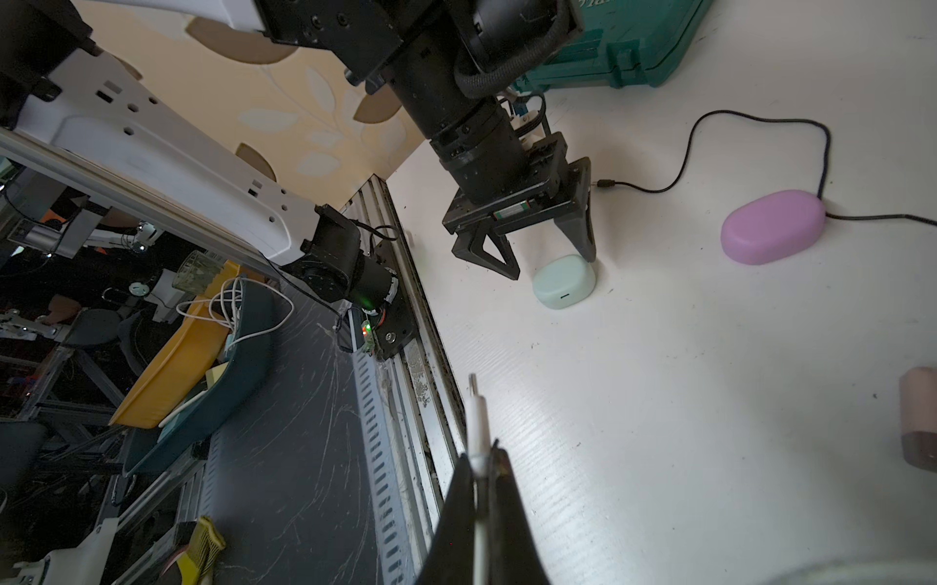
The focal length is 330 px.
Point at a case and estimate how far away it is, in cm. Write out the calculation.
Position in the image: (562, 283)
Endpoints: (535, 296), (593, 267)
Size in pixels = sqrt((593 - 535)**2 + (296 - 267)**2) = 65 px
Physical size ~ 5.8 cm
Distance = focal length * physical size / size in pixels = 330 * 5.8 / 65 = 29.4 cm
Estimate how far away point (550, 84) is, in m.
0.463
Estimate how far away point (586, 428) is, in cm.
26.6
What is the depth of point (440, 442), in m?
0.334
